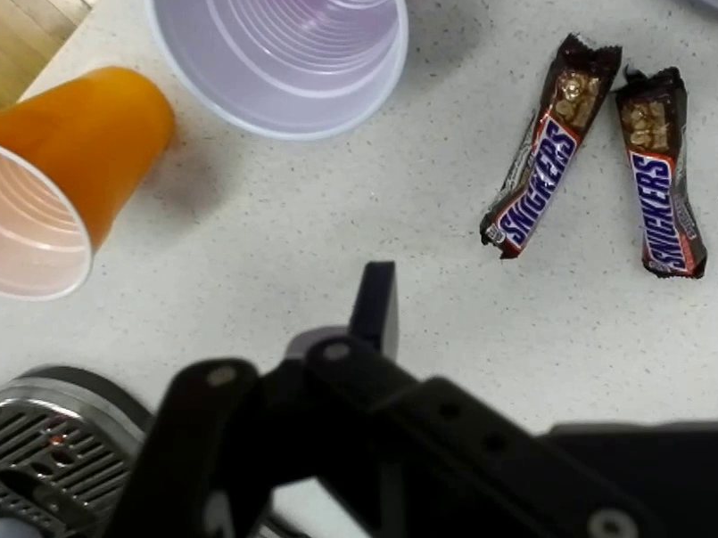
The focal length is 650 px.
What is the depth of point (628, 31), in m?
0.329
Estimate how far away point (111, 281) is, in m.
0.474
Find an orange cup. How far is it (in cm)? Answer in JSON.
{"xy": [10, 187], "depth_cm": 34.5}
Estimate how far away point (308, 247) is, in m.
0.433
